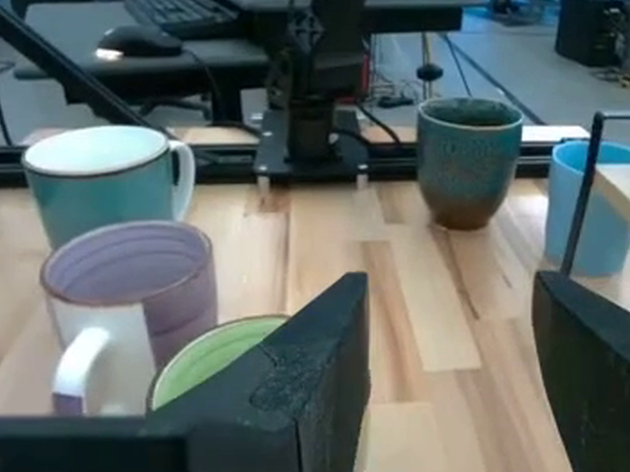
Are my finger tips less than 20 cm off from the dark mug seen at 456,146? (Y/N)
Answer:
N.
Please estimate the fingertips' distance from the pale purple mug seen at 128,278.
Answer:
About 29.9 cm.
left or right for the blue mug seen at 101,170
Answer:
Left.
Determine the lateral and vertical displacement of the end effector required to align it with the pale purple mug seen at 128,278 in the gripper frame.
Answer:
Left 17.5 cm; down 11.5 cm.
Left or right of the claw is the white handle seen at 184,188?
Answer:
Left.
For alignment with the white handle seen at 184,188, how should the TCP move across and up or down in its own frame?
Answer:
Left 19.1 cm; down 10.9 cm.
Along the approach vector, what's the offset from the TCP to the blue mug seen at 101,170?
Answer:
About 26.3 cm.
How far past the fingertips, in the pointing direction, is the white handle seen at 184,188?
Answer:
About 35.5 cm.
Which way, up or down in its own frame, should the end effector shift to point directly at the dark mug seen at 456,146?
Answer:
Down.
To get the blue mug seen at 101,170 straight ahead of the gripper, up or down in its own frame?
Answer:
Down.
